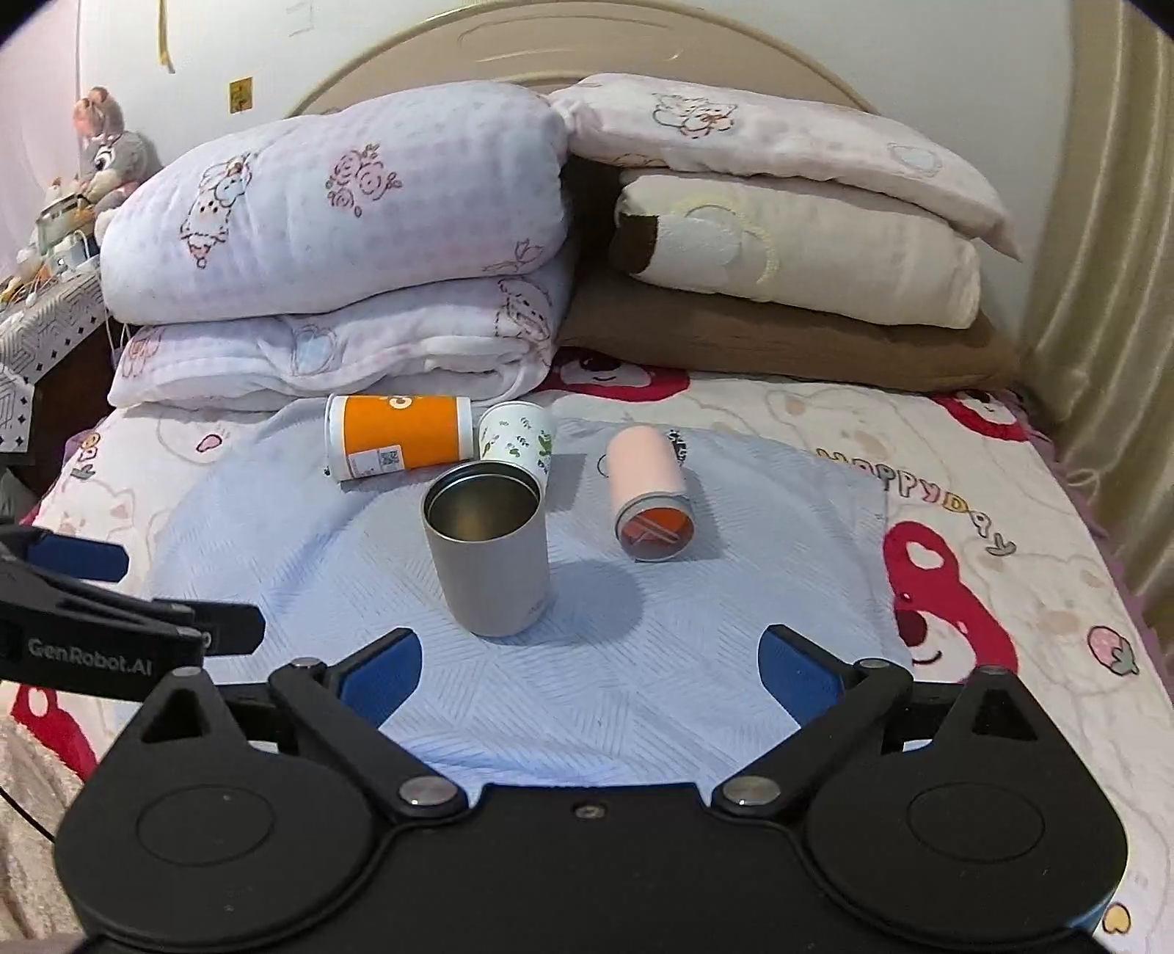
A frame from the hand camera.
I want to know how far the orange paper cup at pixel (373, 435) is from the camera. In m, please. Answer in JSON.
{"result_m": 0.463}
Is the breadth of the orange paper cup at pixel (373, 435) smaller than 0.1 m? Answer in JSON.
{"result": true}
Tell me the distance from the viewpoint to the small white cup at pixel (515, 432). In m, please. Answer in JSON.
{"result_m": 0.461}
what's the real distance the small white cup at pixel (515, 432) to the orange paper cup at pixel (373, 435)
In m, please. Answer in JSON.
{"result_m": 0.131}
